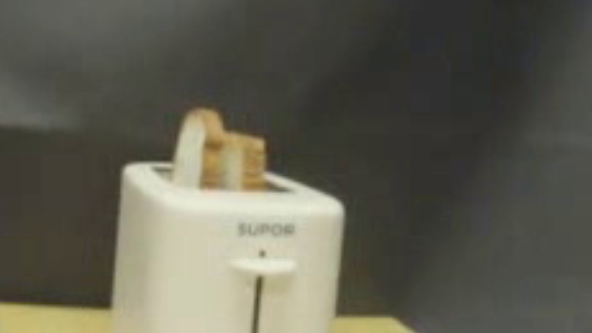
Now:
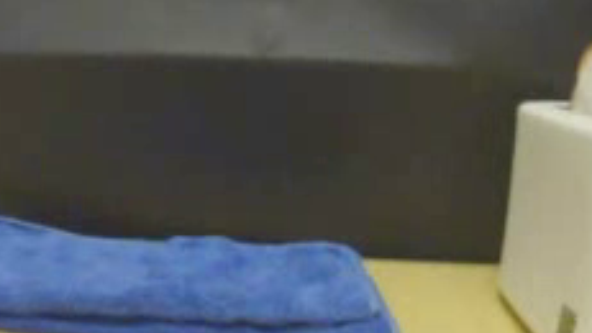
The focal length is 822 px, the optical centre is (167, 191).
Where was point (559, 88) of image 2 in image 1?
[164, 150]
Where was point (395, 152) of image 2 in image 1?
[19, 206]
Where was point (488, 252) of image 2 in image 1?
[100, 298]
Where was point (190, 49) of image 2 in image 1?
out of view
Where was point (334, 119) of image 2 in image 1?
out of view
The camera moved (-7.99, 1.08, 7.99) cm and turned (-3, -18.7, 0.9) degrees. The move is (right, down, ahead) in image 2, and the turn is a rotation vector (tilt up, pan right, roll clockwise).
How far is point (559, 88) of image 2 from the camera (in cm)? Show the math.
Match in image 1: (164, 150)
Lens distortion: too large to triangulate
Estimated depth ≈ 59.1 cm
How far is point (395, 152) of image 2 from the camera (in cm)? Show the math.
Match in image 1: (19, 206)
Lens distortion: too large to triangulate
Estimated depth ≈ 64.7 cm
